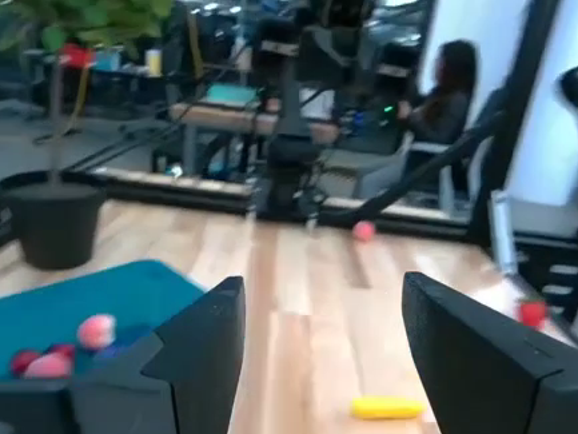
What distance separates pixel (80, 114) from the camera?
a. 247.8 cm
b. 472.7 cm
b.
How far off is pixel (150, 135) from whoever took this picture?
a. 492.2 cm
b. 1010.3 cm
a.
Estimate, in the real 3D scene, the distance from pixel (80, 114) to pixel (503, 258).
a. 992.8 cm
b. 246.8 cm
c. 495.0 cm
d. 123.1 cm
c.
